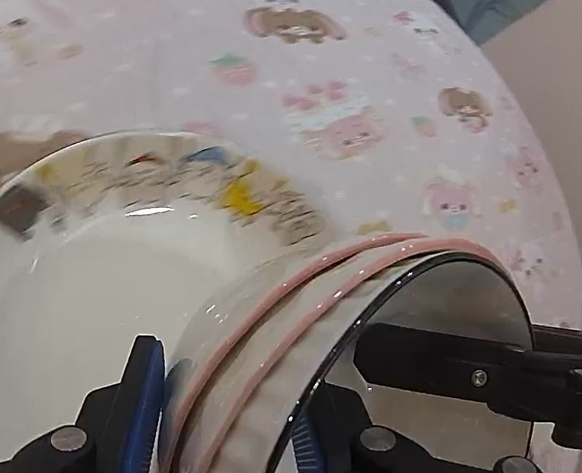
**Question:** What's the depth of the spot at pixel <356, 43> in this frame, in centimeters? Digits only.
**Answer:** 37.7

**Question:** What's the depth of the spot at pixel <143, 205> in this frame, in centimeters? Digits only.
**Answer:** 20.0

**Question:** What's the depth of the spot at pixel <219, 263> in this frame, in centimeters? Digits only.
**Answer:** 22.1

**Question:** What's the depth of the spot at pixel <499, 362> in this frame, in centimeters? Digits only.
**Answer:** 12.0

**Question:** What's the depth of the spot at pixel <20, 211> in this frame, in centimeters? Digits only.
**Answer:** 15.7

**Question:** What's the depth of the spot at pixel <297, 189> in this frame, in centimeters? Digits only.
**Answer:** 22.2

